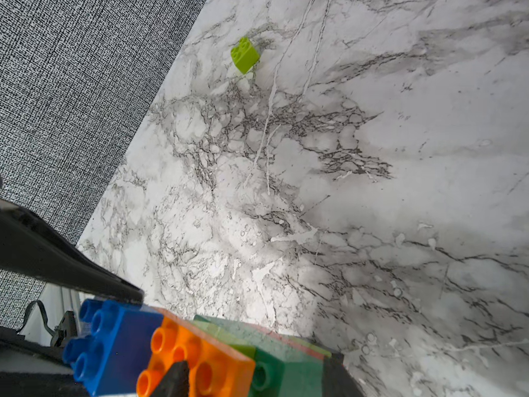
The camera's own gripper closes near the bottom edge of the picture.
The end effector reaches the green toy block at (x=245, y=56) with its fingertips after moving fifteen millimetres to the left, one hundred five millimetres up and three hundred sixty-seven millimetres forward.
